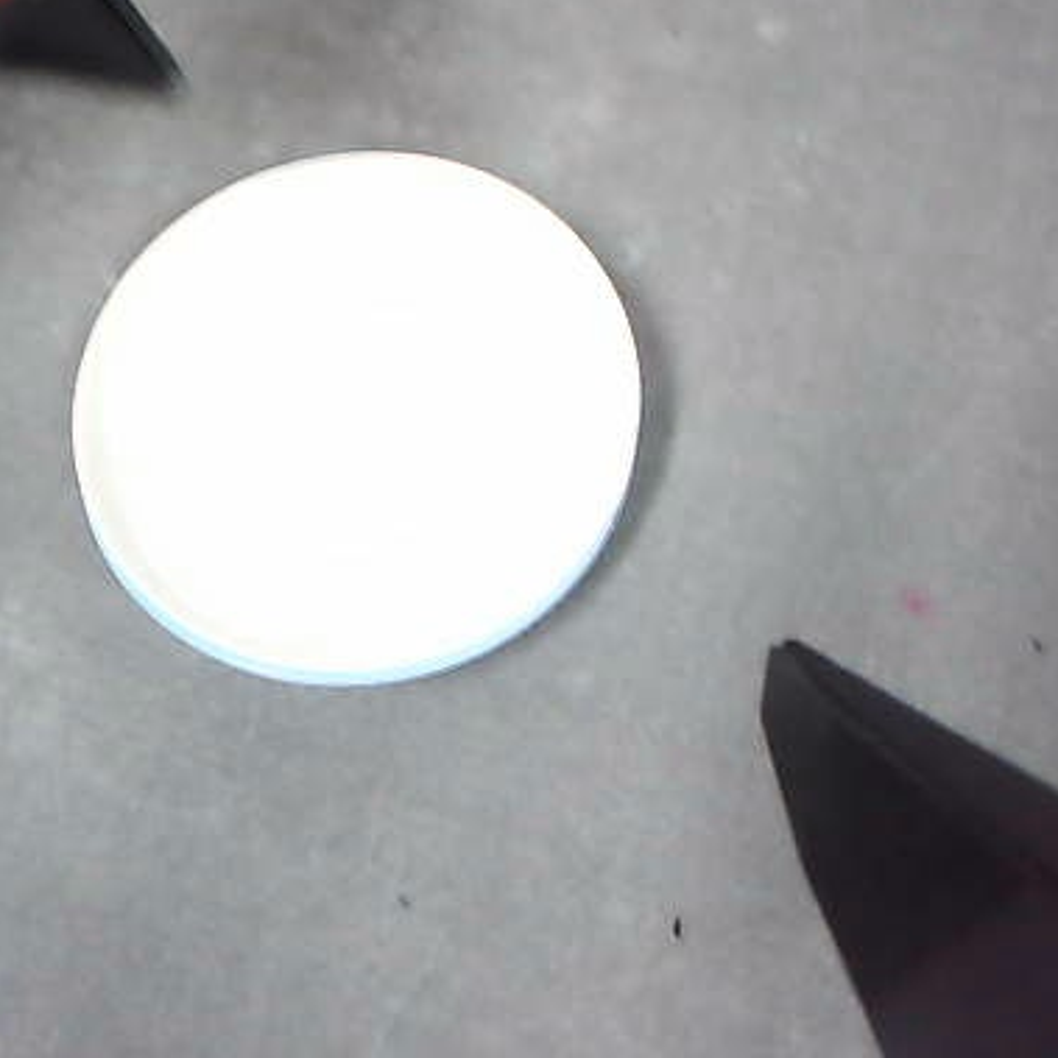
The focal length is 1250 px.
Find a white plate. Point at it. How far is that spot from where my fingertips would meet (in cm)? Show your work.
Where the fingertips would meet: at (359, 686), depth ≈ 12.3 cm
White plate: at (361, 389), depth ≈ 48.1 cm
Forward = object depth - fingertip depth = 48.1 - 12.3 = 35.8 cm
Right of the fingertips ≈ 0.4 cm
Down from the fingertips ≈ -2.8 cm
Distance = √(forward² + right² + down²) = √(35.8² + 0.4² + (-2.8)²) = 35.9 cm
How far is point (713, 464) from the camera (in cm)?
45.3
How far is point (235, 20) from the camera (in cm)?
59.3
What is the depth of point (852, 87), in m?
0.534
